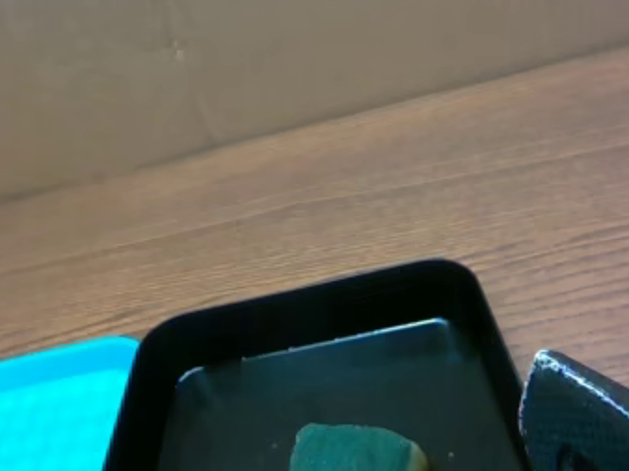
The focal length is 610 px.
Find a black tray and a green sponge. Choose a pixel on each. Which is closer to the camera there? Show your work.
Black tray: at (371, 349), depth ~ 33.3 cm
Green sponge: at (354, 460), depth ~ 24.4 cm
Compare the depths: 24.4 < 33.3
Closer: green sponge
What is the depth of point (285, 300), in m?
0.34
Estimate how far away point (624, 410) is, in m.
0.07
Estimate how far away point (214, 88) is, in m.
0.63
